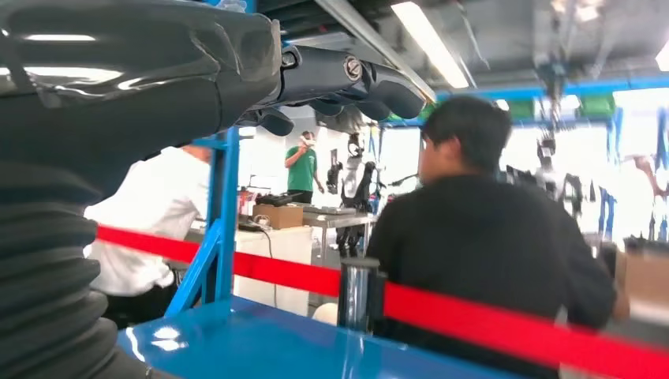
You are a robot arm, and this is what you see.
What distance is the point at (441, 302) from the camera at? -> 16.3 in
